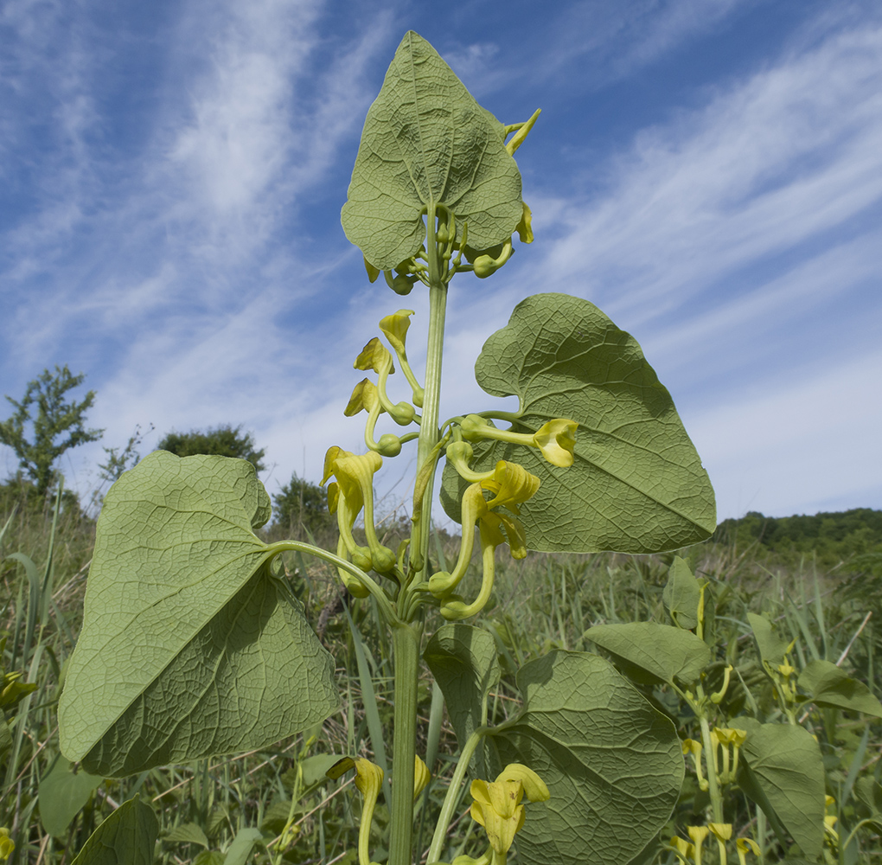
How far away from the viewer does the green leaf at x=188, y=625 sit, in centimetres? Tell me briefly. Looks like 18.2 centimetres.
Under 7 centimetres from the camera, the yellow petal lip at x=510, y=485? nope
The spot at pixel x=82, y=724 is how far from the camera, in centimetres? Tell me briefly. The spot at pixel x=82, y=724 sits about 17.0 centimetres away.
